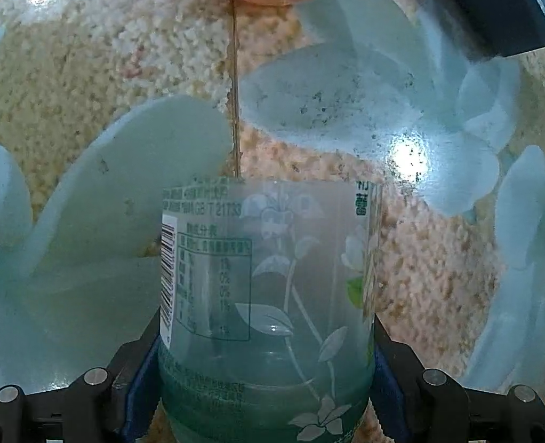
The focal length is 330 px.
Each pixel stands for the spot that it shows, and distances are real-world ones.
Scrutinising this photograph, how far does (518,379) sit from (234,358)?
24.3 centimetres

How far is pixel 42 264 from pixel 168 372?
78 millimetres

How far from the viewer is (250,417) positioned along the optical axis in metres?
0.062

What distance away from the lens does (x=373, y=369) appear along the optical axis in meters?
0.079

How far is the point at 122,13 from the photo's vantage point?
111mm

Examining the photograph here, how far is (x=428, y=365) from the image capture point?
0.492 feet

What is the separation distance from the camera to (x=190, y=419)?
66mm

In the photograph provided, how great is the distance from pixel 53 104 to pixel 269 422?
0.136m

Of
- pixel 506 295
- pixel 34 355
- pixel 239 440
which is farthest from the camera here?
pixel 506 295

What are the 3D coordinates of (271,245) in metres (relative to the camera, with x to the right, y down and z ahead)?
(0.000, 0.005, 0.061)

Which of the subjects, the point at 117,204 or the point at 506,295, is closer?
the point at 117,204

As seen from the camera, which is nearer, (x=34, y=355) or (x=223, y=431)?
(x=223, y=431)

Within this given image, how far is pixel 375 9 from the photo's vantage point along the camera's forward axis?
0.139 metres

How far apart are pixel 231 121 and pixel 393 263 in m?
0.094

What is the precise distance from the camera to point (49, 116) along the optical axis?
0.106 meters

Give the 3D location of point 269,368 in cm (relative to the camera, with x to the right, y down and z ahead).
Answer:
(-0.1, 3.0, 6.2)

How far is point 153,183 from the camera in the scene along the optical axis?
0.118 m

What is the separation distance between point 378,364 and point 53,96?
152 mm

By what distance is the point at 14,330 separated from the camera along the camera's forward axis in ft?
0.339

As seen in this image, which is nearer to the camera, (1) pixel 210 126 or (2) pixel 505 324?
(1) pixel 210 126

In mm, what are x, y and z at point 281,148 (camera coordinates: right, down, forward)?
(4, -29, 129)

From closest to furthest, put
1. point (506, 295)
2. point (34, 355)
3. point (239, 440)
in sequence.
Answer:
1. point (239, 440)
2. point (34, 355)
3. point (506, 295)

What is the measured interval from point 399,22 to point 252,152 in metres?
0.111
